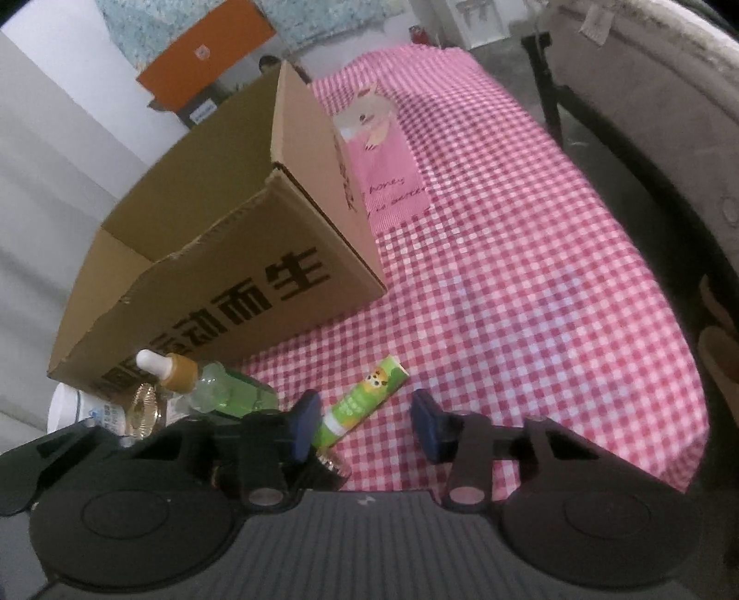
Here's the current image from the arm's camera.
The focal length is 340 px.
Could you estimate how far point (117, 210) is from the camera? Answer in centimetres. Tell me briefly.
The camera is separated from point (117, 210) by 33.4 centimetres.
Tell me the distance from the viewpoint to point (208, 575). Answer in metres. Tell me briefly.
The camera sees point (208, 575) at a depth of 0.035 metres.
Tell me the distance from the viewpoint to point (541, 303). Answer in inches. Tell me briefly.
The estimated depth of point (541, 303) from the camera is 7.0 inches.
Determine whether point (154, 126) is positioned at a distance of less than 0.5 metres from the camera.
no
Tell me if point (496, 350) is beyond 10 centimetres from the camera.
yes
